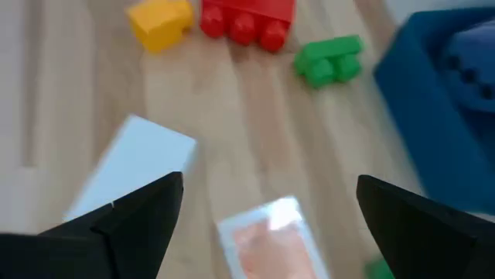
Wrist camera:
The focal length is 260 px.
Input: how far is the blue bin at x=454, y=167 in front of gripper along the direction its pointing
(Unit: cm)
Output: The blue bin: 9.2 centimetres.
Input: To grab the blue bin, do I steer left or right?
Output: Right, no doubt.
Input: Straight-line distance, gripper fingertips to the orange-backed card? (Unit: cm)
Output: It measures 10.1 centimetres.
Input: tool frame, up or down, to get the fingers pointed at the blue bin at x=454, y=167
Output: You'd move down.
